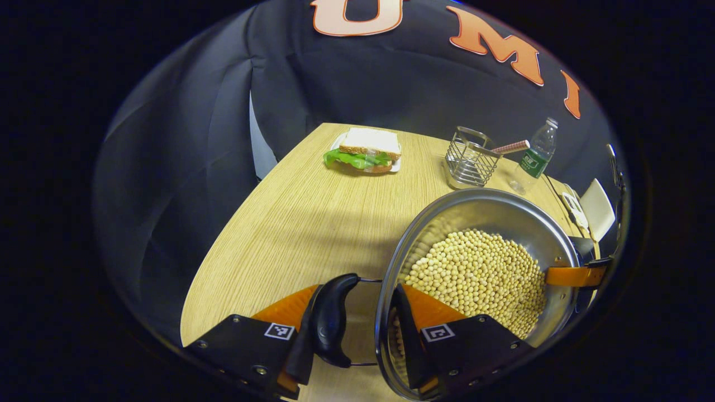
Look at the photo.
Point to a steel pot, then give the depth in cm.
(486,204), 18.4 cm
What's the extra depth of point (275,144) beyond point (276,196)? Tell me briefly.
by 36.8 cm
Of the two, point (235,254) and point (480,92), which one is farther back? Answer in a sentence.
Point (480,92) is deeper.
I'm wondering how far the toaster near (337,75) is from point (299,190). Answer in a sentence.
I can't see the toaster here.
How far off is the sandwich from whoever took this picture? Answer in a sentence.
I'd say 29.7 cm.
